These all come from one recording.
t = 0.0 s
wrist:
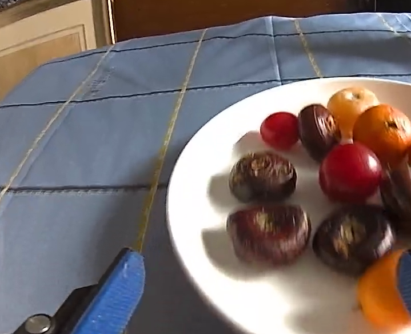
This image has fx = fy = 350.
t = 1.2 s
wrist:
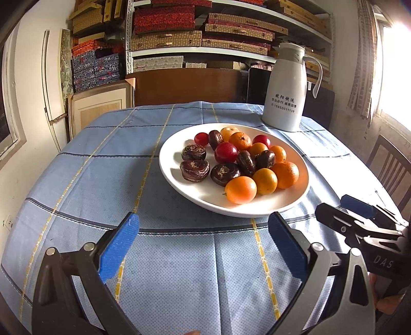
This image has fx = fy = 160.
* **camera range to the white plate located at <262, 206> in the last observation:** 19.9 cm
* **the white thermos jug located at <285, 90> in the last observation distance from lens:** 39.0 cm
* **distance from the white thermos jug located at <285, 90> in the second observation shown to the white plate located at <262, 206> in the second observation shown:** 38.6 cm
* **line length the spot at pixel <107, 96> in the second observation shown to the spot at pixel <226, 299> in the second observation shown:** 131.3 cm
